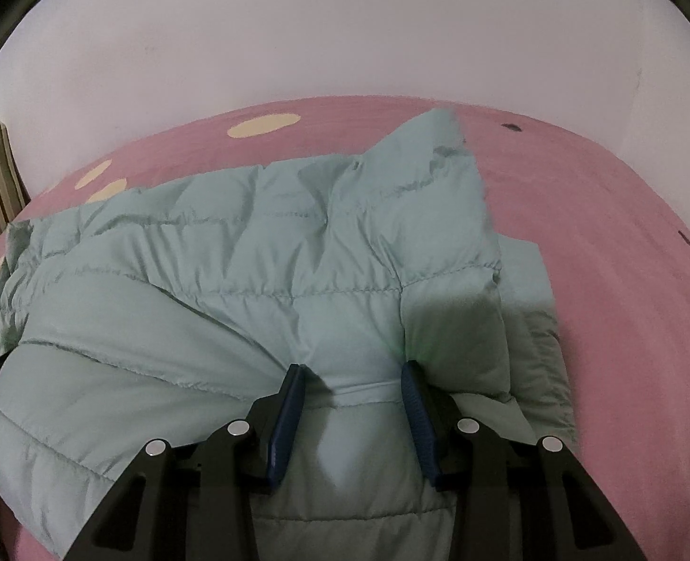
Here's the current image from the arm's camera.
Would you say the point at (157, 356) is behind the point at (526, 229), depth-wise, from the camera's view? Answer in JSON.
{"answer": false}
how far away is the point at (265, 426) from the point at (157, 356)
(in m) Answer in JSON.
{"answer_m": 0.075}
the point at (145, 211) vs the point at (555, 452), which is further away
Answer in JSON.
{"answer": "point at (145, 211)"}
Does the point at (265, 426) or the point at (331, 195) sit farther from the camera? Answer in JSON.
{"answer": "point at (331, 195)"}
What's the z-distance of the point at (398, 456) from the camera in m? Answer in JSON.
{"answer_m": 0.086}
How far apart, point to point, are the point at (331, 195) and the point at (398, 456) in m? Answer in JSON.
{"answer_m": 0.143}
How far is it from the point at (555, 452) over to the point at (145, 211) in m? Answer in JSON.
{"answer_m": 0.246}
